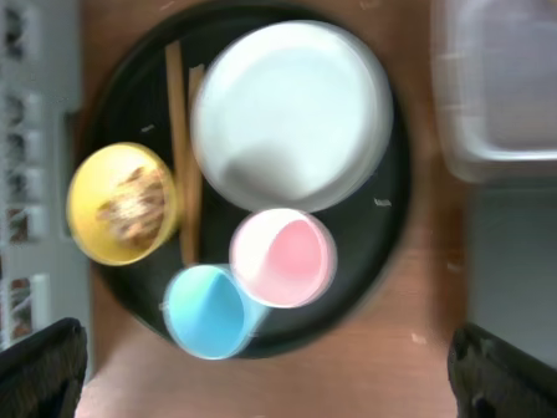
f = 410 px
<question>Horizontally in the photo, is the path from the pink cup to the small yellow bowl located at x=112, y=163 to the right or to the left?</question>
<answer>Left</answer>
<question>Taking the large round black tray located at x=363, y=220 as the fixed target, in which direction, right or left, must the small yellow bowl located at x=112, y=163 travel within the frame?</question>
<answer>Right</answer>
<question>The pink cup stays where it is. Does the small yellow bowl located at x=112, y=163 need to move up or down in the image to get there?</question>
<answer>Down</answer>
